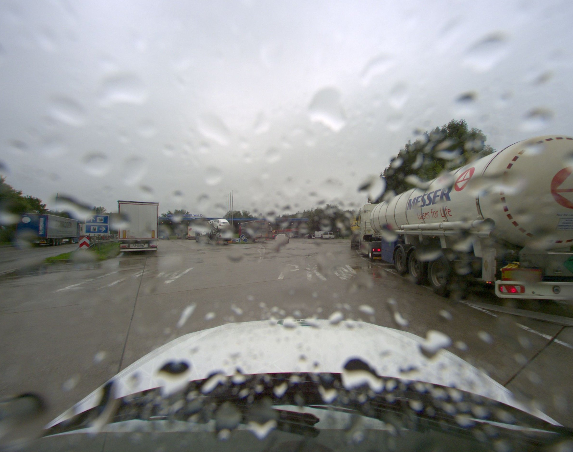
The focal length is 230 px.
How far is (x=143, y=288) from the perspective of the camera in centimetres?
657

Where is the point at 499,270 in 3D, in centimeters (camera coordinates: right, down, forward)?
(350, 72, 370)

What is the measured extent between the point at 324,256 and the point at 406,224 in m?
7.83

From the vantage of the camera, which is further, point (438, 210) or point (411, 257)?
point (411, 257)

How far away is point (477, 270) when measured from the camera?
3.87 m

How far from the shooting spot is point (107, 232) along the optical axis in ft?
63.6

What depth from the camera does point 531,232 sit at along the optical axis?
392cm

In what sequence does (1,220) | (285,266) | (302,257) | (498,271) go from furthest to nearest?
(1,220) → (302,257) → (285,266) → (498,271)

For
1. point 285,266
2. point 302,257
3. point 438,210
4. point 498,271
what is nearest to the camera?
point 498,271

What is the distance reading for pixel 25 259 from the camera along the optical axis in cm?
2843

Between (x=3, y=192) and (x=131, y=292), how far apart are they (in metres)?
40.6

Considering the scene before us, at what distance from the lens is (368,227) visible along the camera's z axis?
50.5ft

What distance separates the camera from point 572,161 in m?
3.71

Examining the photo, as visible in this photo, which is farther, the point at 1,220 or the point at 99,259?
the point at 1,220

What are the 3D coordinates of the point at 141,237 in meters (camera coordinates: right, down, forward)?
(-11.01, 0.91, 17.90)

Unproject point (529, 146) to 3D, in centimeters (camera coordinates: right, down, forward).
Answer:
(425, -138, 399)

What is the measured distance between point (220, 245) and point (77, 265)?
17.1 metres

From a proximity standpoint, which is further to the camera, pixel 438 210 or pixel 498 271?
pixel 438 210

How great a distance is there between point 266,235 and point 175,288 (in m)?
36.2

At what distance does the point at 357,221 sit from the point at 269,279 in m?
15.3

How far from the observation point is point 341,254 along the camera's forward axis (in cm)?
1629

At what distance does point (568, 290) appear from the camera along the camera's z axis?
11.8 feet

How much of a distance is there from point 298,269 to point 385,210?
15.8 feet
